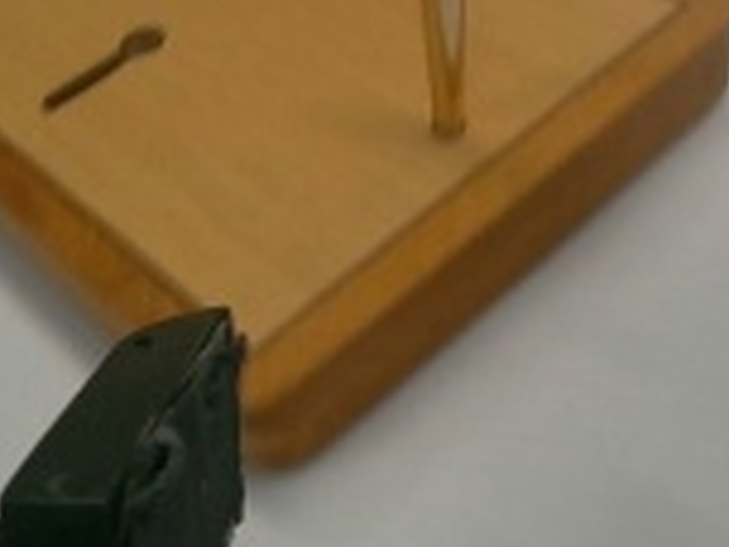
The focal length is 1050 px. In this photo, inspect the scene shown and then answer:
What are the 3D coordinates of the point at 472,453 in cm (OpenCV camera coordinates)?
(1.7, 2.8, 16.1)

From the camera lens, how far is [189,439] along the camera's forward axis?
83mm

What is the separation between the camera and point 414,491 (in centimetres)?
15.8

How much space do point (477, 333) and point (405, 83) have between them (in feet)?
0.154

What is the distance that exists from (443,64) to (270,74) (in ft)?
0.121

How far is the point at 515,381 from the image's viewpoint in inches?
6.60

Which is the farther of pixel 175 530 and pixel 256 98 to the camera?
pixel 256 98

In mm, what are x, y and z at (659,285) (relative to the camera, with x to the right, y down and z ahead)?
(50, 2, 175)

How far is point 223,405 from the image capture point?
0.304ft

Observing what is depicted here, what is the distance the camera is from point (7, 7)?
0.226m

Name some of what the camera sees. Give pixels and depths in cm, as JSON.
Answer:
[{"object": "board", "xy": [256, 64], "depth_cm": 19.9}]

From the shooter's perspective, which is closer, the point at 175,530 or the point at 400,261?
the point at 175,530

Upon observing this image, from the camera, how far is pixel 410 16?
0.658 ft

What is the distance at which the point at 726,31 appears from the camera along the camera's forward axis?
18.8 centimetres

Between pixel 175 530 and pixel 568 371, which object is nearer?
pixel 175 530

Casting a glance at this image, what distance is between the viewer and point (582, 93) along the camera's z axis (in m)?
0.180

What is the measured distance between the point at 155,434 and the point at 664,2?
0.483 feet

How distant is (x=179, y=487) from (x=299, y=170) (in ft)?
0.345
